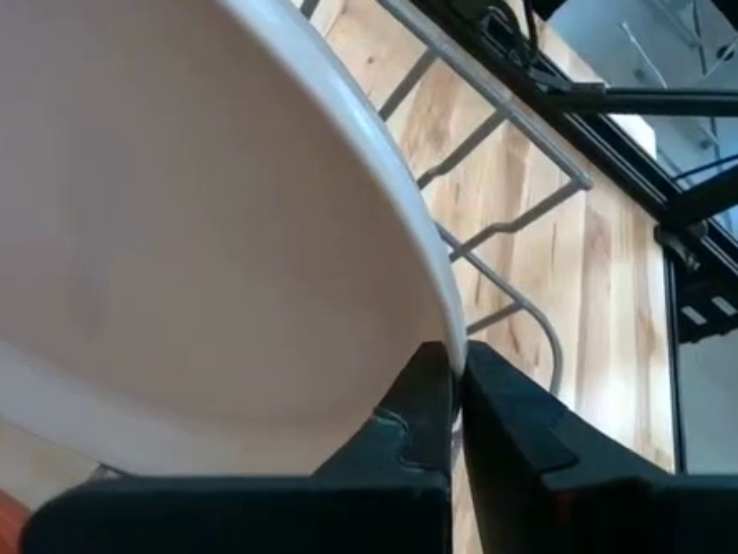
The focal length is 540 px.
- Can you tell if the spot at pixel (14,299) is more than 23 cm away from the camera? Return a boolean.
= False
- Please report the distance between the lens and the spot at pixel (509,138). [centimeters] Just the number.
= 50.8
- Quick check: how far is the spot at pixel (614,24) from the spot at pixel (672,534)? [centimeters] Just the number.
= 337.6
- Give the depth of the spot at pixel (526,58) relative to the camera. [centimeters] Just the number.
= 54.3
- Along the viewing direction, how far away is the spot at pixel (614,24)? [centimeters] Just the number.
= 281.3
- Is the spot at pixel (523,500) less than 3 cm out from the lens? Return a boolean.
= False
